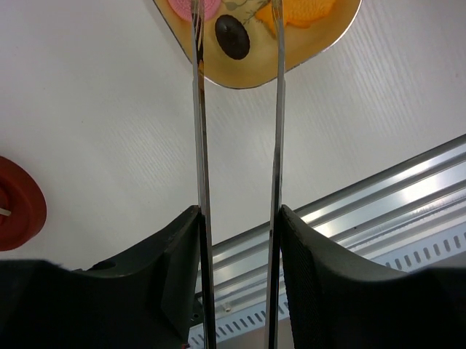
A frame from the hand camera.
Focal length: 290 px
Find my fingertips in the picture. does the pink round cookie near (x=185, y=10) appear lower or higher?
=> higher
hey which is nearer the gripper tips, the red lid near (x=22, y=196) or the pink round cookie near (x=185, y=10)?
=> pink round cookie
